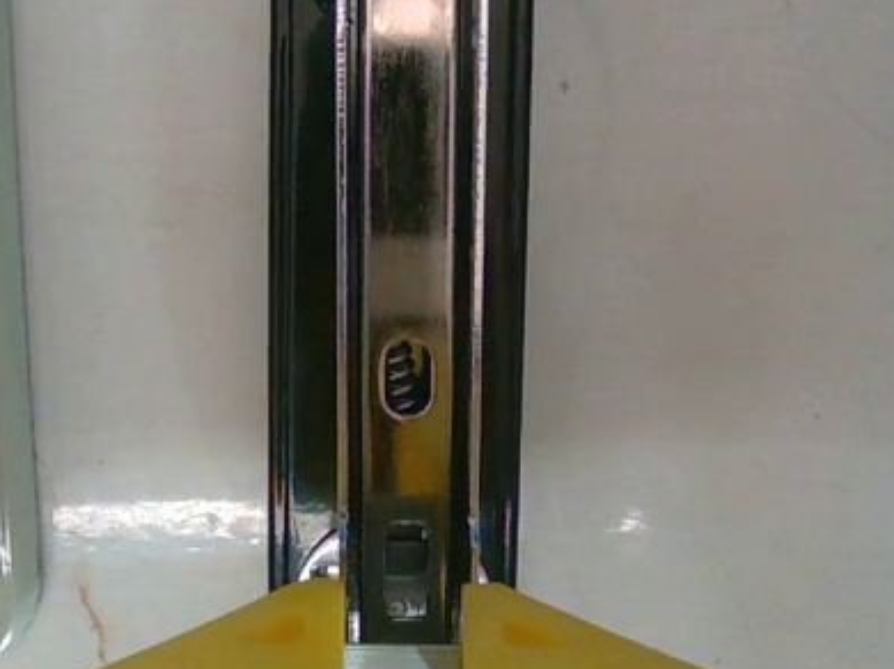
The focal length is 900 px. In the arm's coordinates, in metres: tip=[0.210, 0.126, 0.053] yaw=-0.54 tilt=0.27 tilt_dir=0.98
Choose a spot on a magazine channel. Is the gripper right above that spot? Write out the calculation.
Magazine channel: at (402, 221)
Going straight down, the gripper lands at: (409, 616)
Error right in the picture ~ -0.001 m
Error up in the picture ~ 0.043 m
Picture right, in the arm's axes = (cos(yaw), sin(yaw)) = (cos(-0.54), sin(-0.54)) = (0.858, -0.514)
Picture up, in the arm's axes = (-sin(yaw), cos(yaw)) = (0.514, 0.858)
Move = error right * picture right + error up * picture up = -0.001 * (0.858, -0.514) + 0.043 * (0.514, 0.858) = (0.021, 0.037) m
New position = tip + move = (0.210, 0.126) + (0.021, 0.037) = (0.231, 0.163) m
Length of the move = sqrt(0.021**2 + 0.037**2) = 0.043 m
Lined up (within 0.02 m)? 0.043 >= 0.02, so no
